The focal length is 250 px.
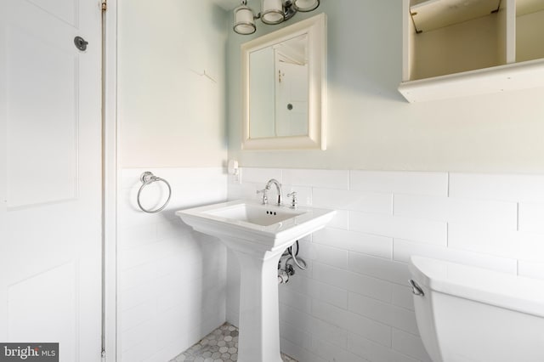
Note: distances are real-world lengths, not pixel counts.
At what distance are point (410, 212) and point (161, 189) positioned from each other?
1.26m

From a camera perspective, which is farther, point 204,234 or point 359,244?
point 204,234

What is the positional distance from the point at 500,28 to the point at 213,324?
208cm

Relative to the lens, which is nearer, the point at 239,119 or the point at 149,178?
the point at 149,178

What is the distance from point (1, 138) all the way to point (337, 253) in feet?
4.60

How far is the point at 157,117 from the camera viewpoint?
135cm

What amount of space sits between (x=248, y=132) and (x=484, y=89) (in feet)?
3.84

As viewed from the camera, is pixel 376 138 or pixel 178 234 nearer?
pixel 376 138

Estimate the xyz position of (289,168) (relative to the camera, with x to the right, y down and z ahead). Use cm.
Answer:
(10, -7, 146)

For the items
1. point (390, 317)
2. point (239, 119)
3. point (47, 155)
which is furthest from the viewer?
point (239, 119)

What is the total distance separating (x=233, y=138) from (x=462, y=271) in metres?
1.42

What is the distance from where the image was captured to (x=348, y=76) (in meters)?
1.25

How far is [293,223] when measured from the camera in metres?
1.05

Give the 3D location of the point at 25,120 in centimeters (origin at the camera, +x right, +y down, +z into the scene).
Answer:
(-85, -21, 85)

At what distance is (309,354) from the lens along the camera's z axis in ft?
4.59

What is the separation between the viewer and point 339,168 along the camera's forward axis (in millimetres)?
1287

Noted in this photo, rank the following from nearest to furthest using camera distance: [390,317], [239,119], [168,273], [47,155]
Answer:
1. [47,155]
2. [390,317]
3. [168,273]
4. [239,119]

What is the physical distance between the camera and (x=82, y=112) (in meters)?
1.05

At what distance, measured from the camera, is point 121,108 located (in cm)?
119

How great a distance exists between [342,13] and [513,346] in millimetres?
1489

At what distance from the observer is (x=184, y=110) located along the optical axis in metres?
1.49

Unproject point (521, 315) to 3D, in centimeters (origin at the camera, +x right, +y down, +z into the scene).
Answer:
(71, 38, 70)

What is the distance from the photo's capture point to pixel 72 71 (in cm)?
101
